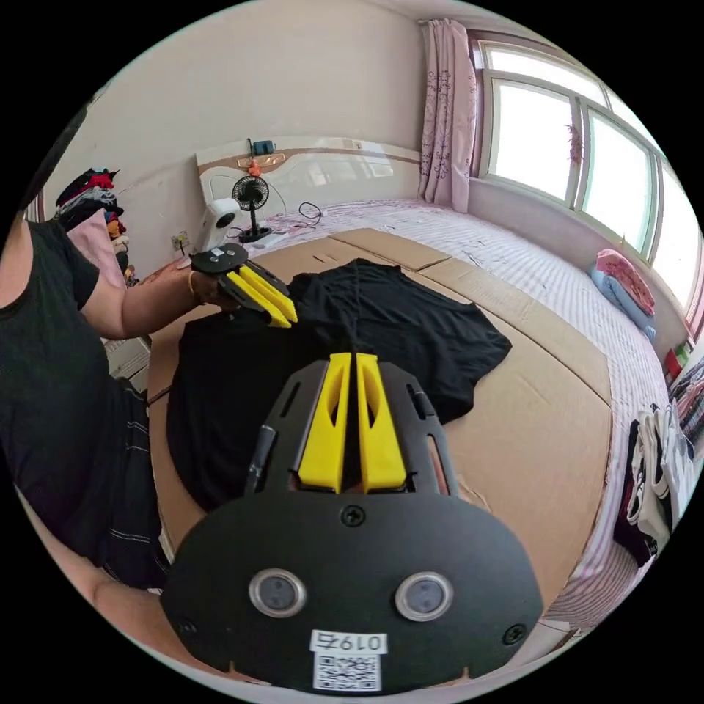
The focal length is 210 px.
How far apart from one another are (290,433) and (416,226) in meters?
1.475

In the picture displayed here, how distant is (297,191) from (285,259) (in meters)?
0.980

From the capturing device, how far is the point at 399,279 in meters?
0.586

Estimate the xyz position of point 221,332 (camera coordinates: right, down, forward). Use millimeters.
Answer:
(-310, -56, 421)

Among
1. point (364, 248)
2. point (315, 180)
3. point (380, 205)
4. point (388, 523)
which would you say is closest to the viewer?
point (388, 523)

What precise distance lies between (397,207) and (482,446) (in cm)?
198.4

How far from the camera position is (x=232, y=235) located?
101.3 cm

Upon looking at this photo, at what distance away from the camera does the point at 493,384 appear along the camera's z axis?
340 mm

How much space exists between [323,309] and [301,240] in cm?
71.1

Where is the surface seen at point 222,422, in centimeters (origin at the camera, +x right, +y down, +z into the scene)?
(-21.4, 10.6, 28.4)

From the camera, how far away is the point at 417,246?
0.830 metres

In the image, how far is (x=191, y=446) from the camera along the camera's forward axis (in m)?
0.250

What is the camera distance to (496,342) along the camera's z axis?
1.312ft

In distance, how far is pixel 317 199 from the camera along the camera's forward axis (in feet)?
4.424

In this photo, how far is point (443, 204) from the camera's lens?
6.109 ft

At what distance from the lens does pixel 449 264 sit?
71.0 cm

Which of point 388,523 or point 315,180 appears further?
point 315,180

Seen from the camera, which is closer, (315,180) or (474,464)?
(474,464)

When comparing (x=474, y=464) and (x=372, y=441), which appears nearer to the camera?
(x=372, y=441)

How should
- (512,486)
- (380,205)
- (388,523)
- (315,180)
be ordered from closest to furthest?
(388,523)
(512,486)
(315,180)
(380,205)

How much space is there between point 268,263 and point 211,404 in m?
0.610

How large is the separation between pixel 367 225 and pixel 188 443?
4.476 ft

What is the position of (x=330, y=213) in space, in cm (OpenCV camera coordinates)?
(-18.4, -108.0, 133.3)
